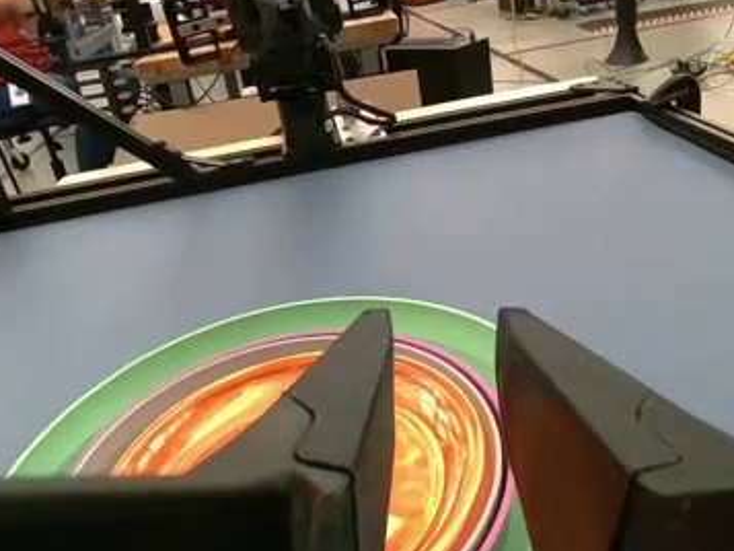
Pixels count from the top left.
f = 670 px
Range to point (x=586, y=120)? A rough figure will do. Judging by eye, point (x=586, y=120) is 0.76 meters from the camera.
please estimate depth for point (x=251, y=412)
A rough figure will do. Point (x=251, y=412) lies at roughly 0.34 meters from the camera.
How much more depth does point (x=147, y=35) have than point (x=488, y=243)? A rough figure will do. From the camera, point (x=147, y=35) is more distant than point (x=488, y=243) by 1.57 meters.
